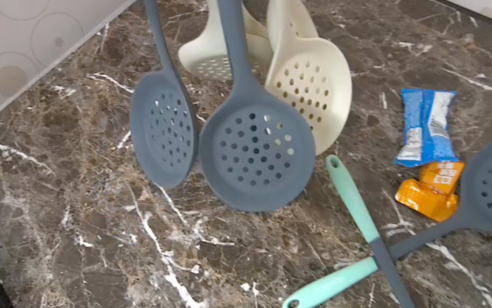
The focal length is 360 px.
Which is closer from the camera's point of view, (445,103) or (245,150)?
(245,150)

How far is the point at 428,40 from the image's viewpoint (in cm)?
54.7

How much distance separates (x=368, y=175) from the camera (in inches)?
17.85

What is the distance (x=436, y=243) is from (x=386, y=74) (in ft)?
0.75

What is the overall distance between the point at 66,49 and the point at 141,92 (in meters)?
0.48

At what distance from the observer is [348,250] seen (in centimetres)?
41.1

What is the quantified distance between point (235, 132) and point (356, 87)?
0.27m

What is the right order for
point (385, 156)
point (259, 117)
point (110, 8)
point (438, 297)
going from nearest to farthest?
point (259, 117) < point (438, 297) < point (385, 156) < point (110, 8)

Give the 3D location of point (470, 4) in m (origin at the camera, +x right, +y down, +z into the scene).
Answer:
(0.339, -0.209, 0.593)

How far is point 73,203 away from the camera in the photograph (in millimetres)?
485

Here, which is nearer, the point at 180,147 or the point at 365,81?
the point at 180,147

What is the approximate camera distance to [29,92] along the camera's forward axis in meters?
0.60

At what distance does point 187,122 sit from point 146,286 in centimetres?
21.4

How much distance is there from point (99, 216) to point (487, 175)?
1.537 feet

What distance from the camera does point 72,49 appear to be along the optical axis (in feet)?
2.33

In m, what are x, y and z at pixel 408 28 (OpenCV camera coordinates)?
(0.236, -0.170, 0.563)

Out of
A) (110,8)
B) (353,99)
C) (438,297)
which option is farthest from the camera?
(110,8)

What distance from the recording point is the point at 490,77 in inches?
19.74

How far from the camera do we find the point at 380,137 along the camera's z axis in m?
0.48

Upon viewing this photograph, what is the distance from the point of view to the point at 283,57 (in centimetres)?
31.9

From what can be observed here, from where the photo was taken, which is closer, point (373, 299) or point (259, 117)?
point (259, 117)

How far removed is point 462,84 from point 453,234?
19.9cm

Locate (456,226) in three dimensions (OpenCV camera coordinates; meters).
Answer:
(0.224, 0.073, 0.398)
